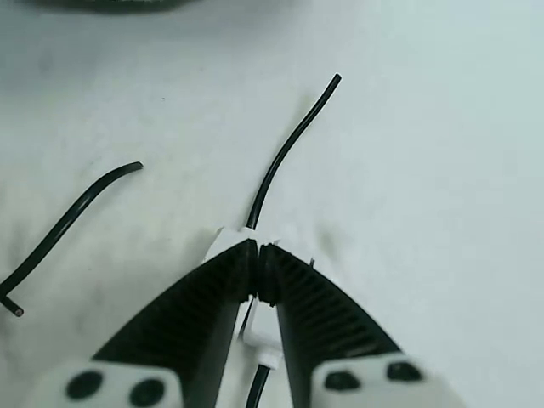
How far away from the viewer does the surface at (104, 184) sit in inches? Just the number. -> 8.0
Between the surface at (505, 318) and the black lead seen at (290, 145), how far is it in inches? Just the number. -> 6.1
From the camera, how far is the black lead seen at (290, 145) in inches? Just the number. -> 9.5
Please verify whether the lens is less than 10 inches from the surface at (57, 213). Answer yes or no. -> yes
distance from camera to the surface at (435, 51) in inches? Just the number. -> 12.7
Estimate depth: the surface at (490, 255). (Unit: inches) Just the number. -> 9.2
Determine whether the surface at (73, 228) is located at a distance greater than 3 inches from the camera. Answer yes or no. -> yes
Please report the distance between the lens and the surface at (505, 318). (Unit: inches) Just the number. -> 8.4
